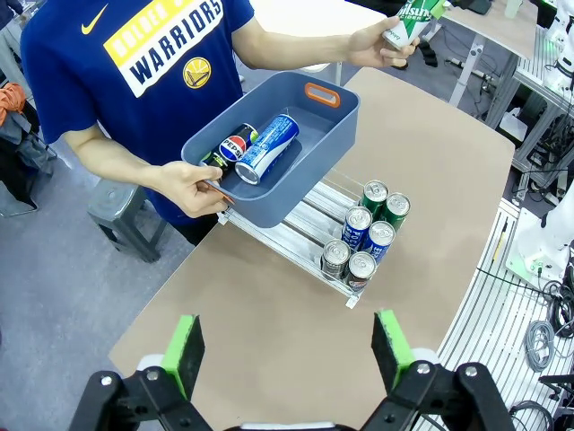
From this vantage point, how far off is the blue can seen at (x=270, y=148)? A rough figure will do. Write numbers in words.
Five hundred thirty millimetres
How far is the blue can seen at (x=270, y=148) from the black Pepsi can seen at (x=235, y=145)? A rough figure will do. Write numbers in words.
Sixty-two millimetres
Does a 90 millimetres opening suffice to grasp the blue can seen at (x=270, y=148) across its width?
Yes
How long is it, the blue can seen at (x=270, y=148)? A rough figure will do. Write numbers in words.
One hundred thirty-nine millimetres
